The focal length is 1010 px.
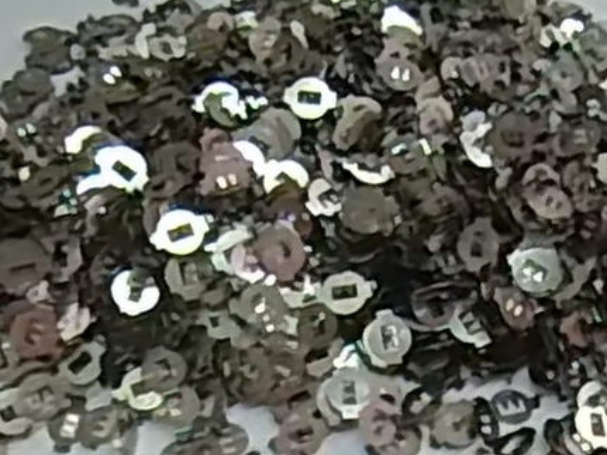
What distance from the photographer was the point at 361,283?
0.389 m

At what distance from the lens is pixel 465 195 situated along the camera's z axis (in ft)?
1.303

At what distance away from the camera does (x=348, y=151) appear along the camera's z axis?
41.1 cm

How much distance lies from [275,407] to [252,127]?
11.3cm

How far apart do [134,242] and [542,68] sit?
212 millimetres

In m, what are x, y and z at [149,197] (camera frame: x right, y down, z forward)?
(-0.058, -0.011, 0.399)

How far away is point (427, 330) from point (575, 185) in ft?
0.271

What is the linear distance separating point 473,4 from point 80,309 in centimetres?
26.4

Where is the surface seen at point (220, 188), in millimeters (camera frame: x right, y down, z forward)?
(-31, -15, 400)

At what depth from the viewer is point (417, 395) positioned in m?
0.388

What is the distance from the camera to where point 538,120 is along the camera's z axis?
1.352 ft

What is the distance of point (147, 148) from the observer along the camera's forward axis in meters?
0.416

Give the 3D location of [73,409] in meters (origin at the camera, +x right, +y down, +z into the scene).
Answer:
(-0.087, 0.070, 0.391)

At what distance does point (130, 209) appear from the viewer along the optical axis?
0.395 metres

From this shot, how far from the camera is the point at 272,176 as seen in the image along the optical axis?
1.320 feet

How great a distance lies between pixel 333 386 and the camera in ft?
1.263
